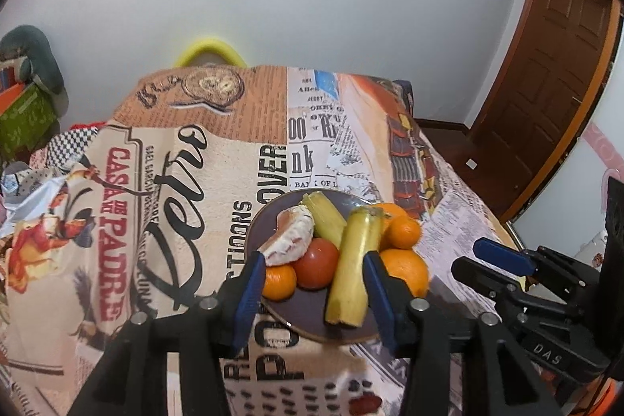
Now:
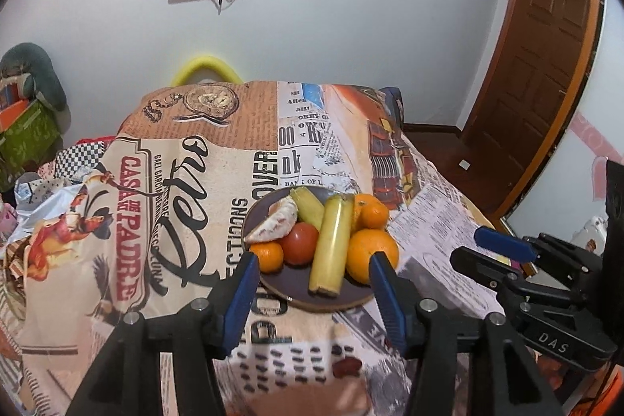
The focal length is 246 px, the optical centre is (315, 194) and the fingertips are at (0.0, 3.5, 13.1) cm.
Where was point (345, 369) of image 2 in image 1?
[362, 407]
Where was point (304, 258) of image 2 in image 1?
[320, 281]
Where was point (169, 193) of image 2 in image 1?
[160, 194]
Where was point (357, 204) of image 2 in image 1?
[384, 218]
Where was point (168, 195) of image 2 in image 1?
[159, 196]
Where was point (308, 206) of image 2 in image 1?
[325, 216]
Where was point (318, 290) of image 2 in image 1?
[337, 321]
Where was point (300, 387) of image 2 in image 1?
out of view
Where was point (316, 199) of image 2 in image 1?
[334, 208]
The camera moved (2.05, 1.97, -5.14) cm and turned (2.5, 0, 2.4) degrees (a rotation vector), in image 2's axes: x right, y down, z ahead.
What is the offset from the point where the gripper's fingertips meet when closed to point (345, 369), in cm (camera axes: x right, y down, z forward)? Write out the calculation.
Same point in image 1: (362, 407)
Lens distortion: too large to triangulate
Depth ≈ 18.8 cm
Right of the camera ≈ 2.8 cm
Down from the camera ≈ 16.5 cm
From the fingertips = (right, down, depth) - fingertips = (2.8, 16.5, 18.8) - (0.0, 3.5, 13.1) = (2.8, 13.0, 5.7) cm
If I closed now, would that point be between the fingertips? no
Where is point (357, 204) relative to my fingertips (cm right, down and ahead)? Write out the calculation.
Same point in image 1: (384, 218)
Lens distortion: small
Without the rotation = (384, 218) rotated by (-2.5, 0, -2.4) degrees = (386, 226)
Disparity in x = 386 - 357 = 29 px
Pixels from centre = 386 - 315 = 71 px
Depth = (focal length · move right - pixels from centre · move ahead) / disparity = (246 · 2.05 - 71 · (-5.14)) / 29 = (504.3 - (-364.94)) / 29 = 869.24 / 29 = 30.0 cm
Right of the camera = (x - centre x) · depth / focal length = (357 - 315) · 30.0 / 246 = 5.1 cm
Down from the camera = (y - centre y) · depth / focal length = (204 - 194) · 30.0 / 246 = 1.2 cm
From the fingertips = (right, down, depth) - fingertips = (5.1, 1.2, 30.0) - (0.0, 3.5, 13.1) = (5.1, -2.3, 16.9) cm
If I closed now, would that point be between the fingertips? no
